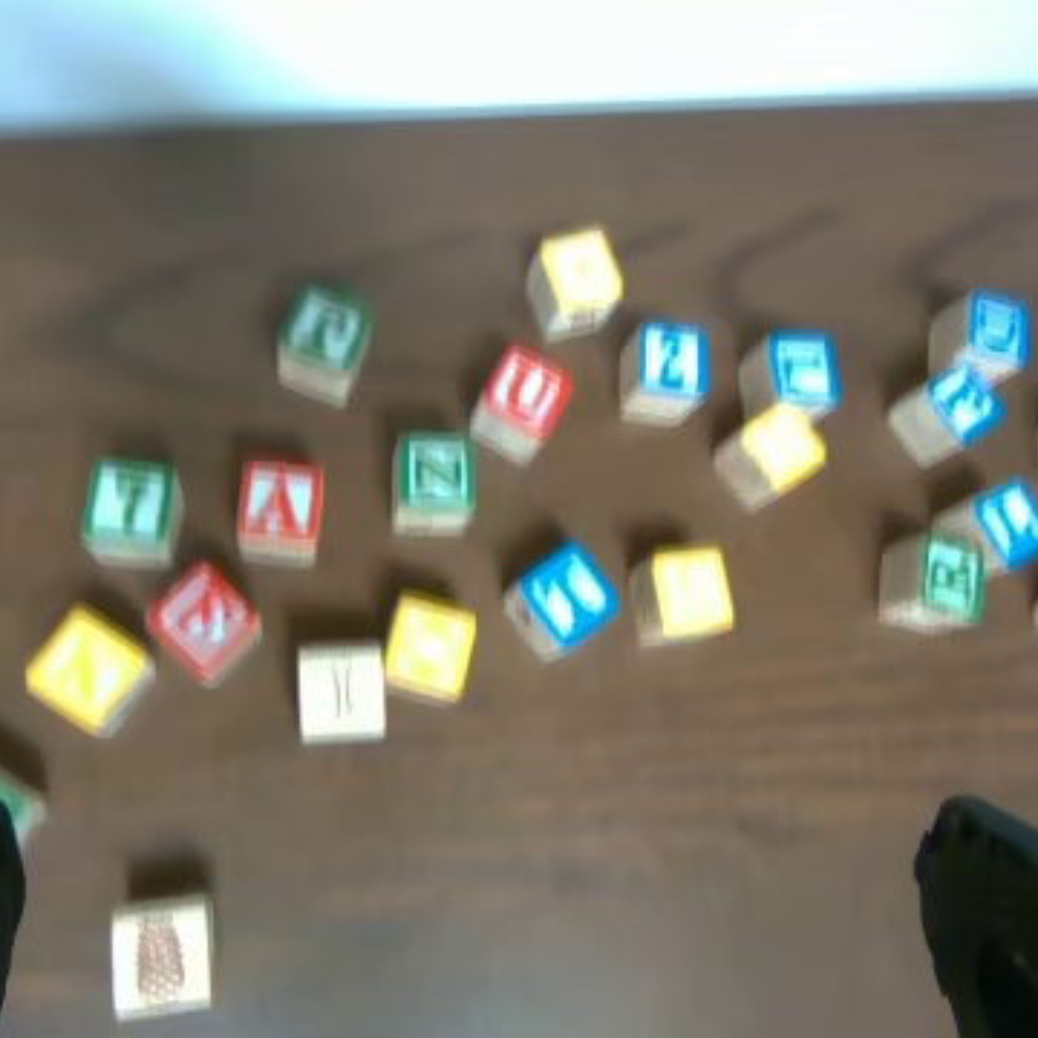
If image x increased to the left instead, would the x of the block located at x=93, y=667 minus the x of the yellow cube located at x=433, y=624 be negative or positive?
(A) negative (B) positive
B
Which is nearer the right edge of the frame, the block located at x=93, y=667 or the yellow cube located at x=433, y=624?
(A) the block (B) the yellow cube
B
